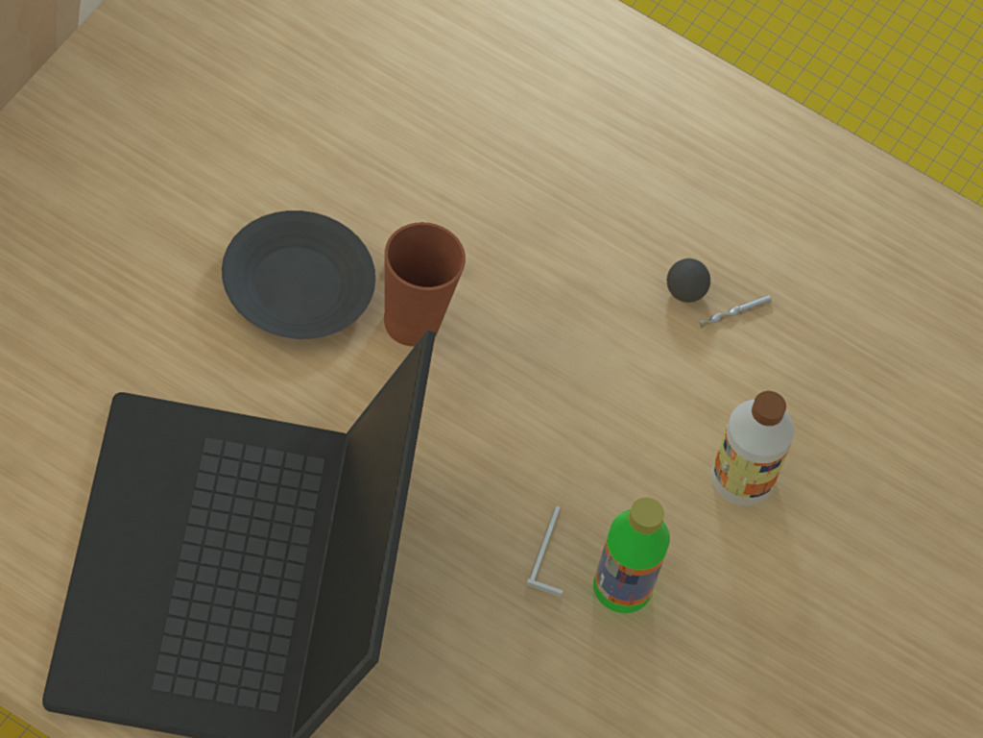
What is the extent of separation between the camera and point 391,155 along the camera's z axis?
3.361 m

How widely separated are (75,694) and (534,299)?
2.010ft

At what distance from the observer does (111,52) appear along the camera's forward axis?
338.5 centimetres

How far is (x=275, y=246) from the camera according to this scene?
10.759 feet

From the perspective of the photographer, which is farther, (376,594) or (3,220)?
(3,220)

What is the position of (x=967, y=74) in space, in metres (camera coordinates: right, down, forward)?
(0.598, -0.370, 4.306)

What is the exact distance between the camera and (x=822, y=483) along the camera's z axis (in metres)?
3.223

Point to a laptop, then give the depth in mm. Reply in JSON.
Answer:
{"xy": [235, 565], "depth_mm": 3082}

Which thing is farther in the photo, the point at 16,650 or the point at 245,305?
the point at 245,305

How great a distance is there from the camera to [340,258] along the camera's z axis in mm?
3279

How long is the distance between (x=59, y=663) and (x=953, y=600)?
0.826 meters

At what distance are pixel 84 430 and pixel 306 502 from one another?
0.712 ft

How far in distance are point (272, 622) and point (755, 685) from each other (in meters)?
0.441

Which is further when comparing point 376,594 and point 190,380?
point 190,380

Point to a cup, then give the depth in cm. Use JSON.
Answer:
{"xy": [419, 280], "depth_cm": 324.5}

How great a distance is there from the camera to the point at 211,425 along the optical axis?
3.158 metres

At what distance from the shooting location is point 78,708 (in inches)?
117.63

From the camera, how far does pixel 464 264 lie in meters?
3.164

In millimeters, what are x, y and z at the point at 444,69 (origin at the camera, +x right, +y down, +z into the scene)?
(-47, -299, 3426)
